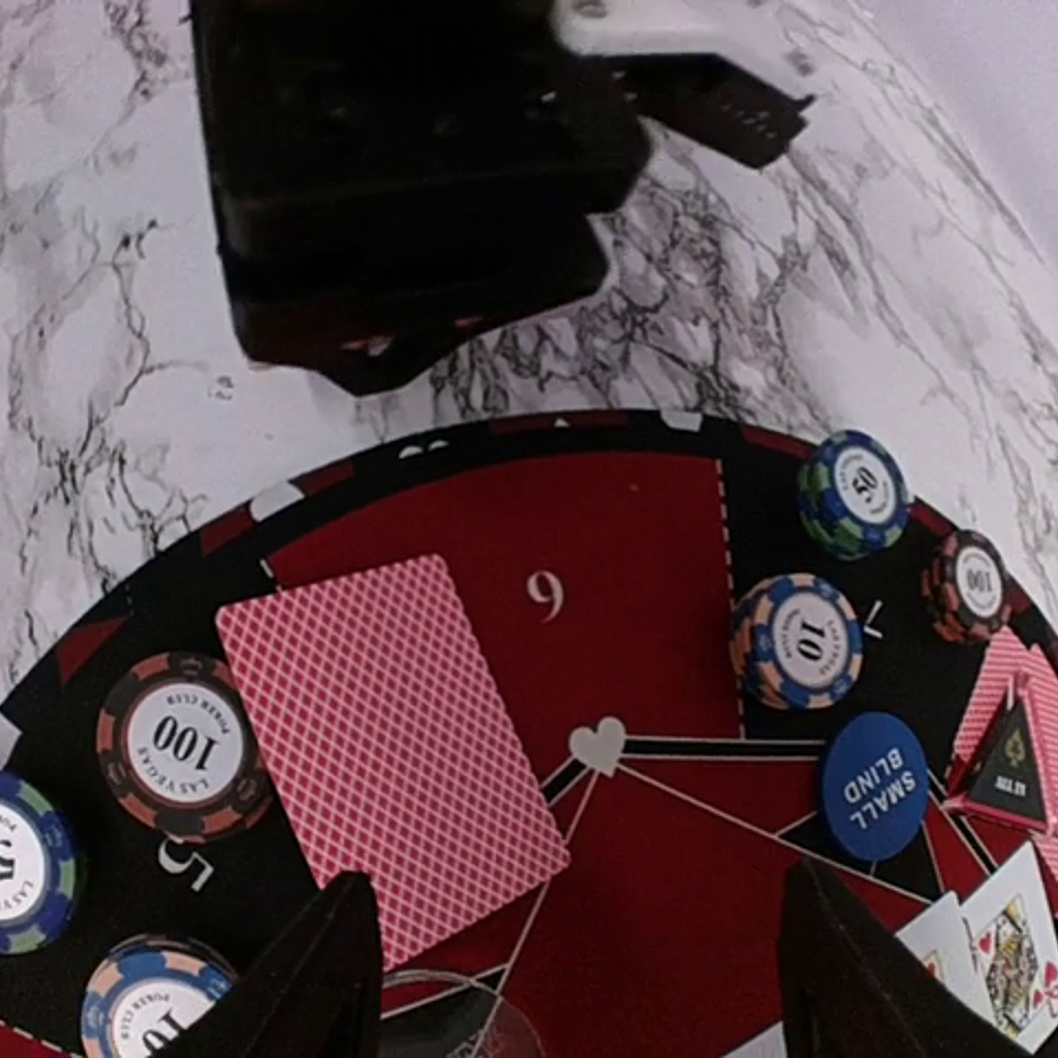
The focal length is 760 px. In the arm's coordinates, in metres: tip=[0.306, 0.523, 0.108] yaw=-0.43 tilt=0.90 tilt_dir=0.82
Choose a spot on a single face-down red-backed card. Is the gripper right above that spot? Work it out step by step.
Single face-down red-backed card: pixel (391, 724)
Spot straight below the gripper: (455, 869)
Offset right in the image ≈ -0.015 m
Offset up in the image ≈ 0.034 m
Image right, in the arm's axes = (cos(yaw), sin(yaw)) = (cos(-0.43), sin(-0.43)) = (0.909, -0.417)
Image up, in the arm's axes = (-sin(yaw), cos(yaw)) = (0.417, 0.909)
Move = offset right * image right + offset up * image up = -0.015 * (0.909, -0.417) + 0.034 * (0.417, 0.909) = (0.001, 0.037) m
Target = tip + move = (0.306, 0.523) + (0.001, 0.037) = (0.307, 0.560) m
Distance to move = sqrt(0.001^2 + 0.037^2) = 0.037 m
Lined up (within 0.02 m)? 0.037 >= 0.02, so no
